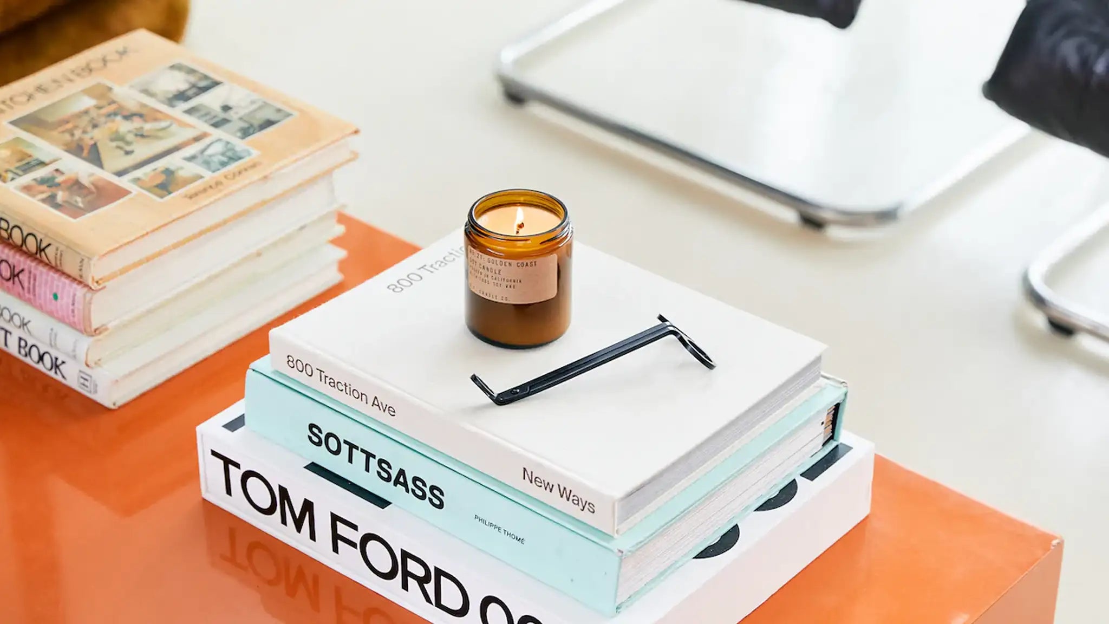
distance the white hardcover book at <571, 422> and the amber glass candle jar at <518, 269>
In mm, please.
Close to 115 mm.

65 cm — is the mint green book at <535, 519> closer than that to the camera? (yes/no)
No.

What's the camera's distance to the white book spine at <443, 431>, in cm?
It's 140.2 cm away.

